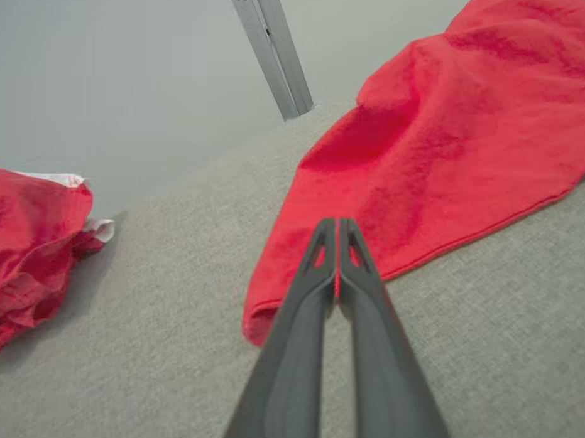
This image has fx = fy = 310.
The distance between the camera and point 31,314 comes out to 20.7 cm.
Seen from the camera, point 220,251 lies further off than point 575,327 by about 10.8 cm.
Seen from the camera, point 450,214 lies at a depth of 16.2 cm.
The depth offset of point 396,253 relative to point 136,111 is -40.3 cm.
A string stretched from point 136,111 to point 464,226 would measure 57.9 cm.
